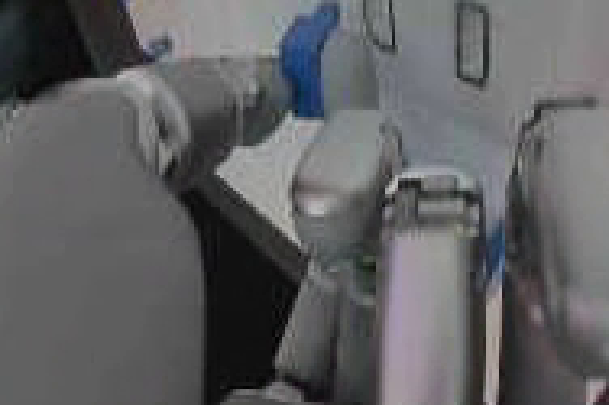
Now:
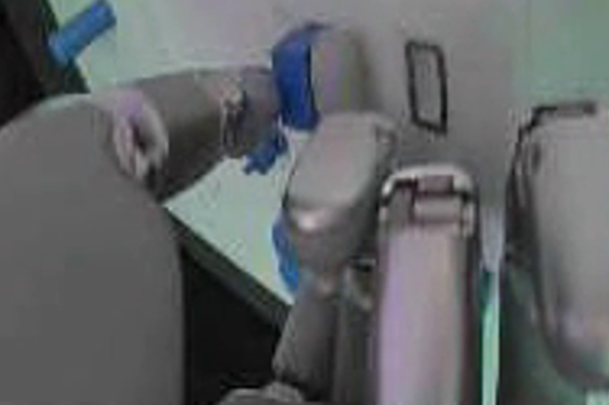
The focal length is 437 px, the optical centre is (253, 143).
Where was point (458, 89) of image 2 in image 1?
[499, 50]
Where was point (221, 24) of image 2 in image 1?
out of view
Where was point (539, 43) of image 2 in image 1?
[571, 16]
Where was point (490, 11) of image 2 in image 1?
out of view
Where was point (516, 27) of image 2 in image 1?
out of view
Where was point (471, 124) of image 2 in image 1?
[507, 83]
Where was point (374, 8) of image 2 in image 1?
out of view
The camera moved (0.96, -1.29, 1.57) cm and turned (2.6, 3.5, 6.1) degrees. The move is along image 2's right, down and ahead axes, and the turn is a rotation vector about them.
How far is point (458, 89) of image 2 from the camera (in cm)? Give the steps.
In image 1: (499, 50)
Lens distortion: too large to triangulate
Estimated depth: about 10.6 cm
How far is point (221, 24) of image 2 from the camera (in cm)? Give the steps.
In image 1: out of view, so can't triangulate
Estimated depth: about 17.7 cm
